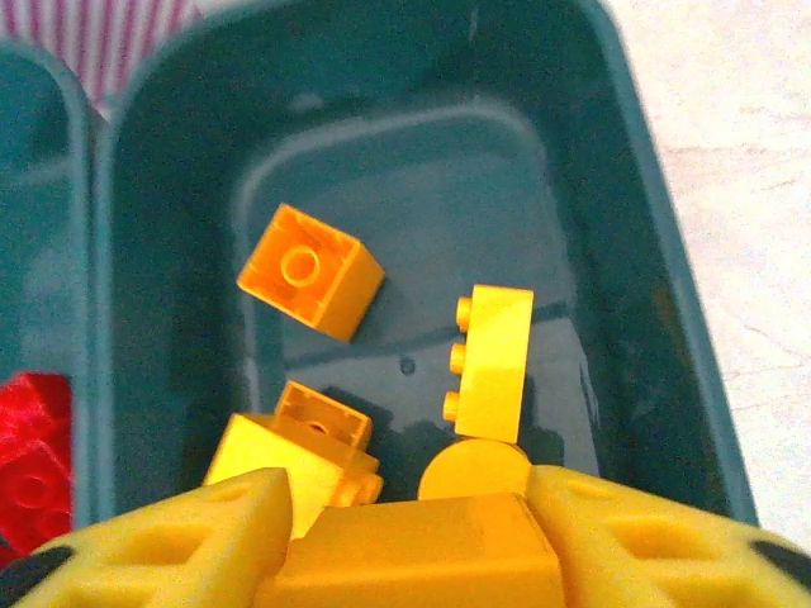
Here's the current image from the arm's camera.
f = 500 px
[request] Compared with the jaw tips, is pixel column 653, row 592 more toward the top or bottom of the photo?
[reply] bottom
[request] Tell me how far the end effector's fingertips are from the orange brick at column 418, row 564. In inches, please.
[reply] 0.9 inches
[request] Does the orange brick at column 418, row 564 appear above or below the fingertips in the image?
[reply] below
